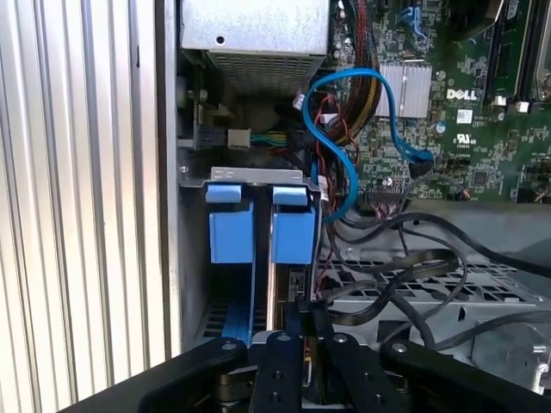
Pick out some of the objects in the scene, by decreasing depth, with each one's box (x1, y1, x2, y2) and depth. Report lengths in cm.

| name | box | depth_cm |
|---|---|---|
| green motherboard | [331, 0, 551, 203] | 30.2 |
| silver heat sink | [375, 63, 432, 119] | 28.2 |
| black cable | [277, 151, 311, 176] | 25.5 |
| black cable | [321, 280, 377, 305] | 24.6 |
| black cable | [381, 229, 468, 343] | 24.0 |
| black cable | [436, 311, 551, 351] | 22.3 |
| silver heat sink | [181, 0, 330, 96] | 14.5 |

